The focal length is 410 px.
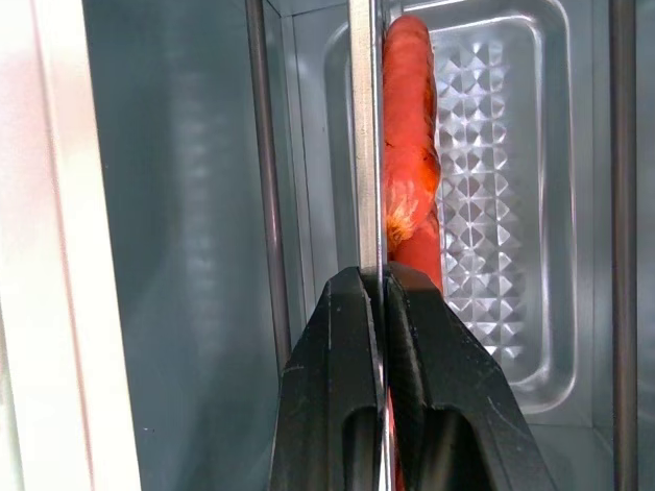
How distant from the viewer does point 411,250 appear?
0.107 meters

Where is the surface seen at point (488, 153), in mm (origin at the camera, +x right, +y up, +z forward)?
(104, 59, 266)

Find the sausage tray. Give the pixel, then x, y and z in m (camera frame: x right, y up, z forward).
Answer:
(494, 201), at (0.109, 0.028, 0.268)

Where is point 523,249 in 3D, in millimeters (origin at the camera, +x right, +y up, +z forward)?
(126, -3, 267)

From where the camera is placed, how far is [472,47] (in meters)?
0.261

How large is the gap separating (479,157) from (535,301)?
101 millimetres

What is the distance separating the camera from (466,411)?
0.190 ft

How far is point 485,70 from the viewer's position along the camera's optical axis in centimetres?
26.2

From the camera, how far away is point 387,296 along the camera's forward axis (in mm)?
82

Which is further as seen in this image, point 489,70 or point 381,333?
point 489,70

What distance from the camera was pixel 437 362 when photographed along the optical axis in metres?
0.063

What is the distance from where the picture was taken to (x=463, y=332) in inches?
2.72

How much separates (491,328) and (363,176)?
22.7 centimetres

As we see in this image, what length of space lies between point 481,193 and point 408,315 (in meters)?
0.222

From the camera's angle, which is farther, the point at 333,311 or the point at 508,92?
the point at 508,92

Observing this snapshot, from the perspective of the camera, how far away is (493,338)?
27.6cm

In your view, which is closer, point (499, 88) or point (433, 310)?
point (433, 310)

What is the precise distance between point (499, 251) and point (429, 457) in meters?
0.231
